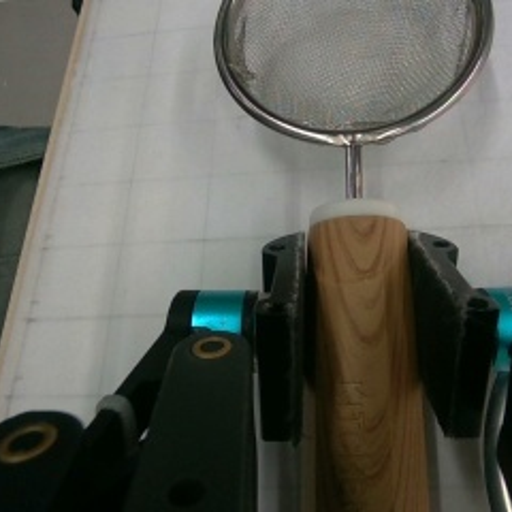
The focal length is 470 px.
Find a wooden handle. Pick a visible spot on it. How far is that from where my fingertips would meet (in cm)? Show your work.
Where the fingertips would meet: at (344, 281), depth ~ 11.2 cm
Wooden handle: at (372, 442), depth ~ 7.4 cm
Ahead = object depth - fingertip depth = 7.4 - 11.2 = -3.8 cm
Right of the fingertips ~ 0.1 cm
Down from the fingertips ~ 2.3 cm
Total distance = sqrt(ahead**2 + right**2 + down**2) = sqrt((-3.8)**2 + 0.1**2 + 2.3**2) = 4.4 cm
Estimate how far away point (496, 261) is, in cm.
11.4
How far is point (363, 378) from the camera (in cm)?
7.7
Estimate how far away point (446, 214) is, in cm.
12.0
